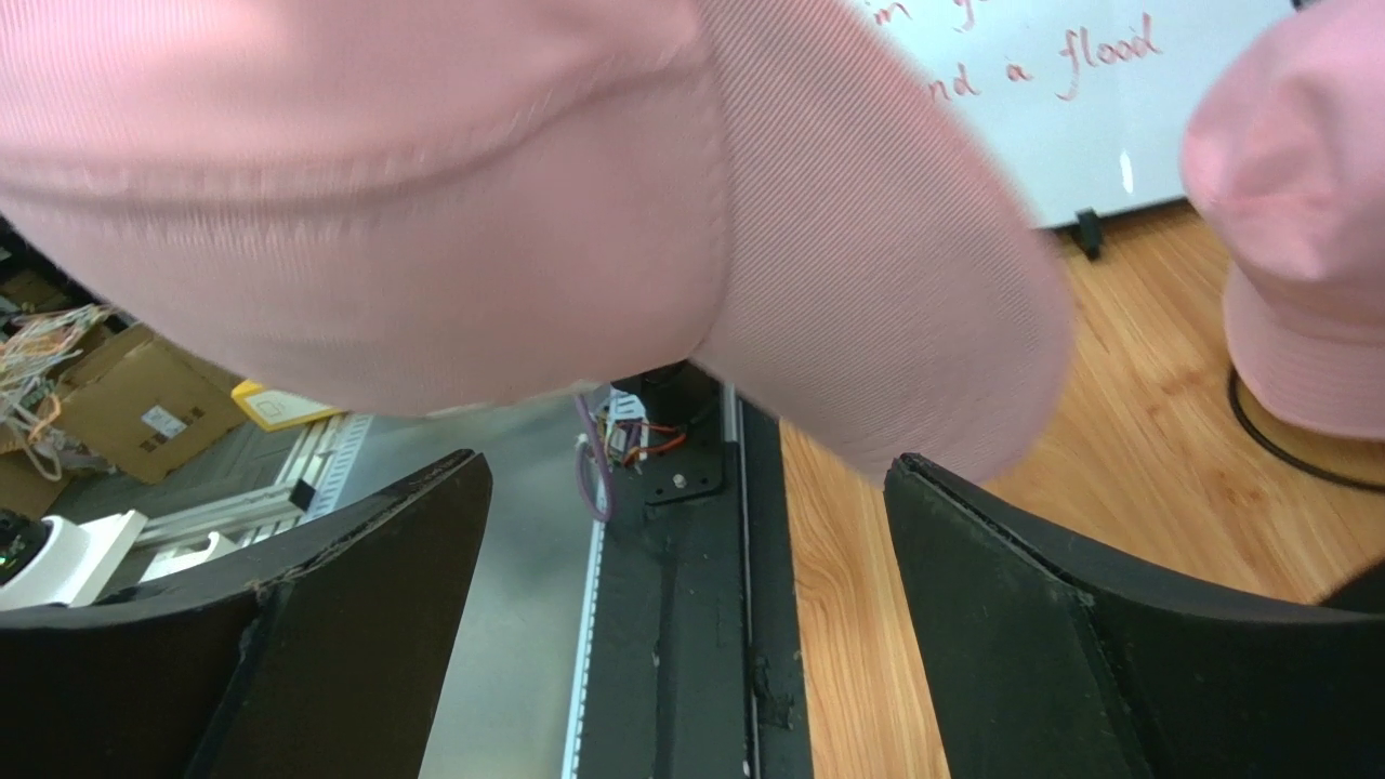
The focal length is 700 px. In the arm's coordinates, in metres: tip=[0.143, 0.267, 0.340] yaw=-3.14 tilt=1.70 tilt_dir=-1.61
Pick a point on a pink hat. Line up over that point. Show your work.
Pink hat: pixel (1285, 128)
Where the gripper would land: below the picture
Gap right in the picture ≈ 0.252 m
Gap up in the picture ≈ 0.218 m
Picture right, in the arm's axes = (cos(yaw), sin(yaw)) = (cos(-3.14), sin(-3.14)) = (-1.000, -0.002)
Picture up, in the arm's axes = (-sin(yaw), cos(yaw)) = (0.002, -1.000)
Move = gap right × picture right + gap up × picture up = 0.252 × (-1.000, -0.002) + 0.218 × (0.002, -1.000) = (-0.252, -0.219) m
Target = tip + move = (0.143, 0.267) + (-0.252, -0.219) = (-0.109, 0.048) m
Length of the move = √((-0.252)² + (-0.219)²) = 0.334 m
Lined up already (within 0.02 m)? 0.334 ≥ 0.02, so no
